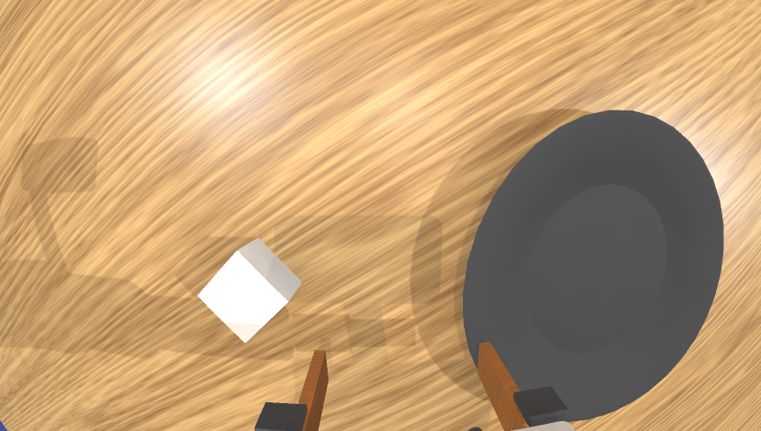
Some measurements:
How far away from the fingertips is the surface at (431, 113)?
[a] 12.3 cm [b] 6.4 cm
[a] 12.3 cm

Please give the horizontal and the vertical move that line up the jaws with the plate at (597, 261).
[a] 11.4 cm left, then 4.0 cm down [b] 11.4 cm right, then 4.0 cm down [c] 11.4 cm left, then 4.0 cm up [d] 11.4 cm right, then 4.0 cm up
[d] 11.4 cm right, then 4.0 cm up

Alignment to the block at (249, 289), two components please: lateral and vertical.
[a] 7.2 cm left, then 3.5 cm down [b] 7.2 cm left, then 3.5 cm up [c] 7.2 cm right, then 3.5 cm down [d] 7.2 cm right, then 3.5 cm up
[b] 7.2 cm left, then 3.5 cm up

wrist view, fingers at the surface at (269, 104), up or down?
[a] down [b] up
[b] up

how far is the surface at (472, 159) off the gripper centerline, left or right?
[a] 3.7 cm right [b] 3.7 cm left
[a] 3.7 cm right

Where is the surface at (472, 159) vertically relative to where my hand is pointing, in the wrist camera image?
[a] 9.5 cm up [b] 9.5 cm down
[a] 9.5 cm up

